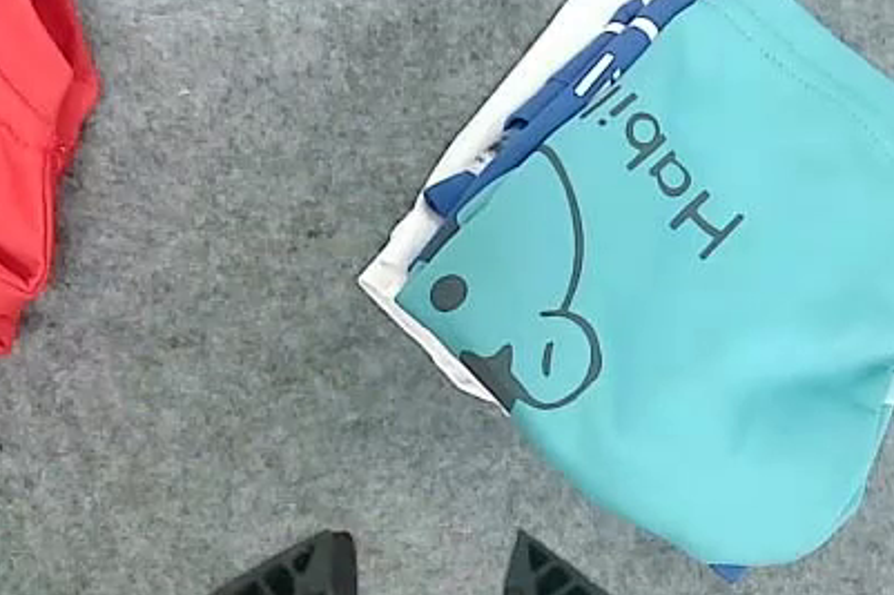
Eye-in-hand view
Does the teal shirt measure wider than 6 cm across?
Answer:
yes
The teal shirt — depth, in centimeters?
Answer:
30.0 cm
